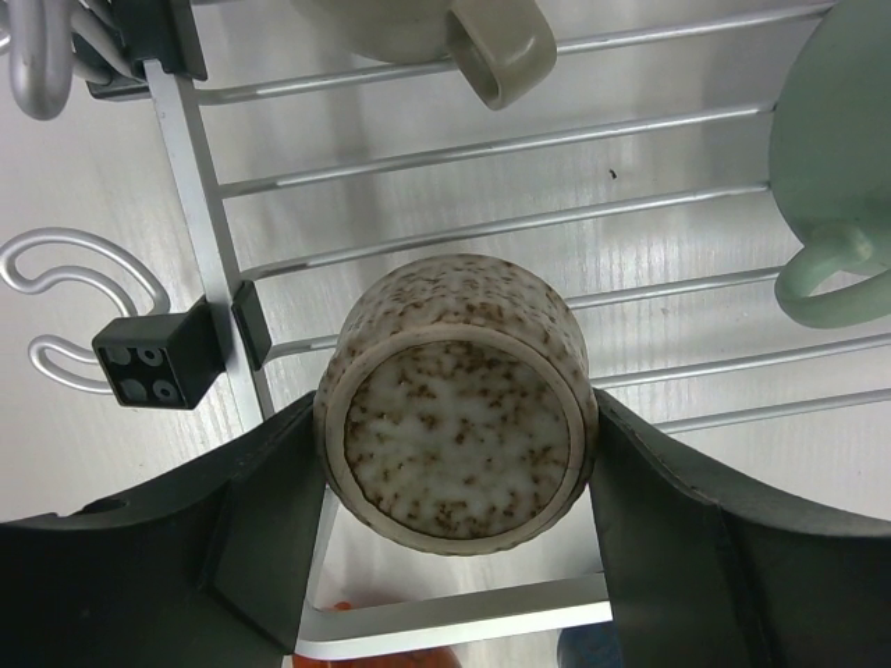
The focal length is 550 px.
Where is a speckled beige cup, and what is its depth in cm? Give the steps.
Pixel: (455, 409)
Opposite edges: (455, 255), (455, 554)
Span in pixels = 554 - 255 = 299 px
True span ≈ 7.0 cm
Depth = focal length * true span / span in pixels = 550 * 7.0 / 299 = 12.9 cm
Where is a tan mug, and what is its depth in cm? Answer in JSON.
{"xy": [499, 42], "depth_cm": 10.2}
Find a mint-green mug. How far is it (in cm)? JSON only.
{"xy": [830, 138], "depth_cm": 13.2}
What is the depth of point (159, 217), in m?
0.191
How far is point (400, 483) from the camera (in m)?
0.123
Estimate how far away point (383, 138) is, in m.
0.187
